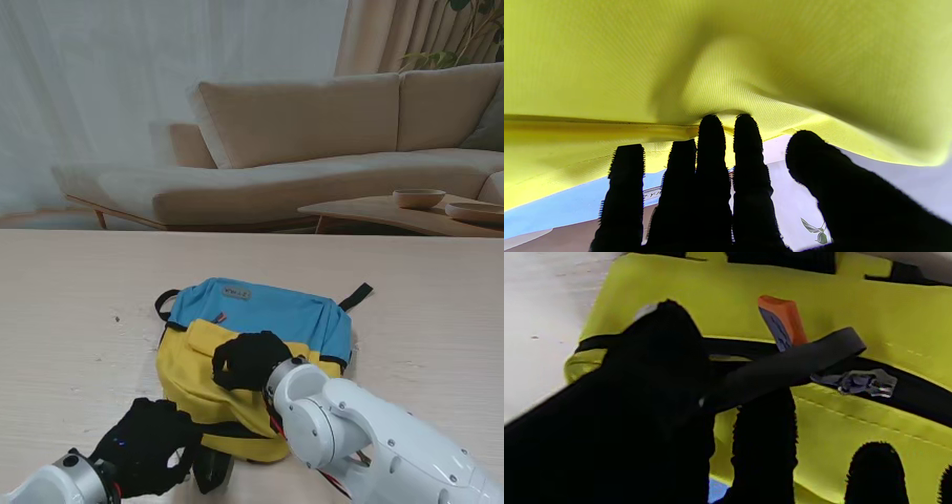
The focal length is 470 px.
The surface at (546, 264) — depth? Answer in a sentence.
It's 0.336 m away.

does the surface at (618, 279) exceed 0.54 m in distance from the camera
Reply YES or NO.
NO

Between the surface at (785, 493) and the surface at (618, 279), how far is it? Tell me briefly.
About 0.172 m apart.

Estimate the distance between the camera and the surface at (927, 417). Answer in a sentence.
It's about 0.181 m away.

